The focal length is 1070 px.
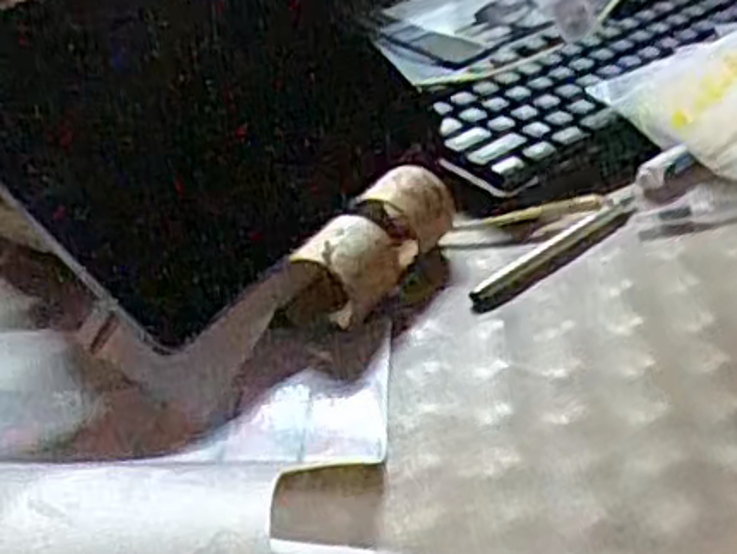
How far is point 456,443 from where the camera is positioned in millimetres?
440

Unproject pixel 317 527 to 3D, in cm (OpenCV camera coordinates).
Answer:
(-1.9, 9.5, 41.0)

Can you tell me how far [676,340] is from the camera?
48.6 cm

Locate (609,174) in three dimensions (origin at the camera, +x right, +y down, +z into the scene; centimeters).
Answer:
(13.7, -5.8, 60.4)

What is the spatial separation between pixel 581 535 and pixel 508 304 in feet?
0.528

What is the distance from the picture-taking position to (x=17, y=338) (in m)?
0.527

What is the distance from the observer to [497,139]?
61.4 cm

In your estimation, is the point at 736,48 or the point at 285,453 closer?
the point at 285,453

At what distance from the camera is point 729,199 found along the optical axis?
58.2 cm

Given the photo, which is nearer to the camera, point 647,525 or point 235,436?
point 647,525

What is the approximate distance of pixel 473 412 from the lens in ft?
1.500

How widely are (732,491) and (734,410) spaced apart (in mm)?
51

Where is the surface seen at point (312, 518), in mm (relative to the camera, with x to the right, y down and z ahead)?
(-21, 92, 410)

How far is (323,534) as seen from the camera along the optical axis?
41.0 cm

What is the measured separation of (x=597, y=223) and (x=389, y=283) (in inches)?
5.33

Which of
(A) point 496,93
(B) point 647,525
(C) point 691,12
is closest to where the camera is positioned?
(B) point 647,525

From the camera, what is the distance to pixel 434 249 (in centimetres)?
56.6

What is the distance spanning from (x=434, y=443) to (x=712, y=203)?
23.9 cm

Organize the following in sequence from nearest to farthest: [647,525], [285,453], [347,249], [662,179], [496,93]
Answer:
[647,525]
[285,453]
[347,249]
[662,179]
[496,93]

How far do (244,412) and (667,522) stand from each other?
184 millimetres

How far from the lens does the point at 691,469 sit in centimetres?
41.1

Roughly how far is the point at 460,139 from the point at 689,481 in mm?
281

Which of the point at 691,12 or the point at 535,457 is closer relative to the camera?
the point at 535,457
